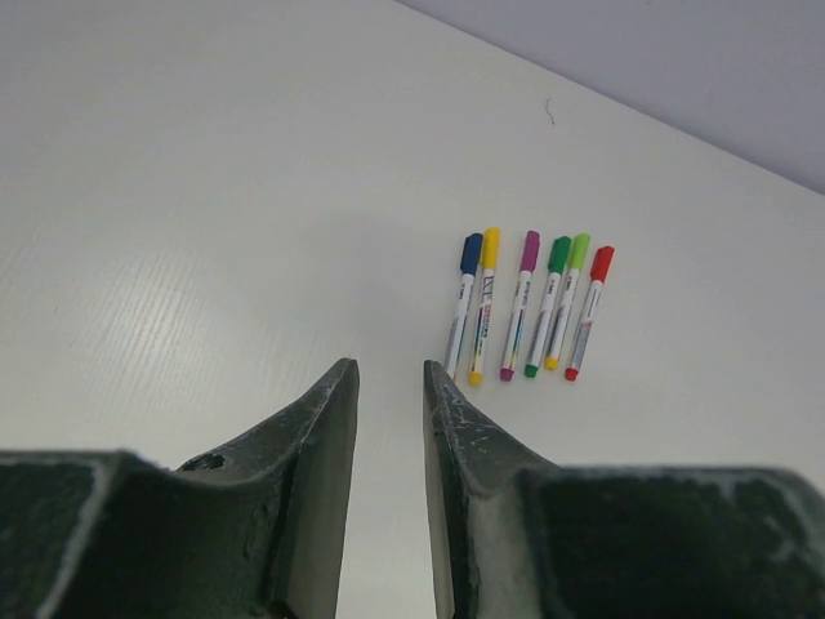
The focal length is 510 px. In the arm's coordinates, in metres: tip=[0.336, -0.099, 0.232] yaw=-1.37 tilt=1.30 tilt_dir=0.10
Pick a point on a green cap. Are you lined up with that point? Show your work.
Green cap: pixel (560, 252)
Spot straight below the gripper: (309, 461)
Error right in the picture ~ 0.206 m
Error up in the picture ~ 0.190 m
Picture right, in the arm's axes = (cos(yaw), sin(yaw)) = (cos(-1.37), sin(-1.37)) = (0.199, -0.980)
Picture up, in the arm's axes = (-sin(yaw), cos(yaw)) = (0.980, 0.199)
Move = error right * picture right + error up * picture up = 0.206 * (0.199, -0.980) + 0.190 * (0.980, 0.199) = (0.227, -0.164) m
Goal = tip + move = (0.336, -0.099) + (0.227, -0.164) = (0.563, -0.263) m
Length of the move = sqrt(0.227**2 + (-0.164)**2) = 0.280 m
Lined up (within 0.02 m)? 0.280 >= 0.02, so no
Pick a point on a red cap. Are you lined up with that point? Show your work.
Red cap: pixel (602, 258)
Spot straight below the gripper: (309, 461)
Error right in the picture ~ 0.252 m
Error up in the picture ~ 0.192 m
Picture right, in the arm's axes = (cos(yaw), sin(yaw)) = (cos(-1.37), sin(-1.37)) = (0.199, -0.980)
Picture up, in the arm's axes = (-sin(yaw), cos(yaw)) = (0.980, 0.199)
Move = error right * picture right + error up * picture up = 0.252 * (0.199, -0.980) + 0.192 * (0.980, 0.199) = (0.238, -0.209) m
Goal = tip + move = (0.336, -0.099) + (0.238, -0.209) = (0.574, -0.308) m
Length of the move = sqrt(0.238**2 + (-0.209)**2) = 0.317 m
Lined up (within 0.02 m)? 0.317 >= 0.02, so no
